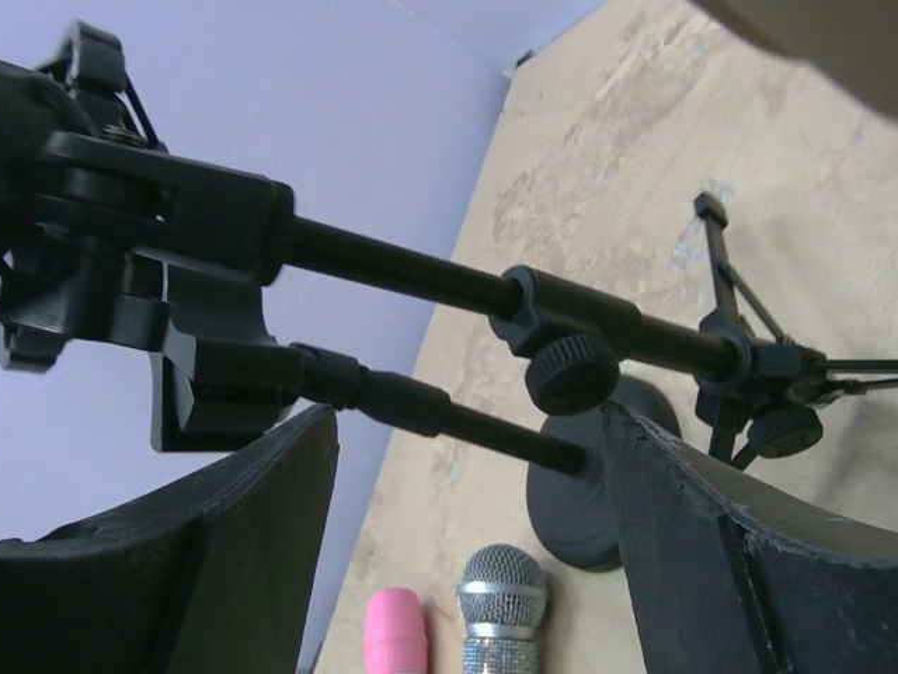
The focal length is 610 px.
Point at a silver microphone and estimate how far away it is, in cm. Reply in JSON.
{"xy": [500, 590], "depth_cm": 32.3}
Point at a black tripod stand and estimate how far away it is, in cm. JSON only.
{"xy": [125, 245], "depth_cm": 11.0}
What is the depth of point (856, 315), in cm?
24.9
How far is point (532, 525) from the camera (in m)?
0.358
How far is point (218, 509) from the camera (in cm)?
8.4
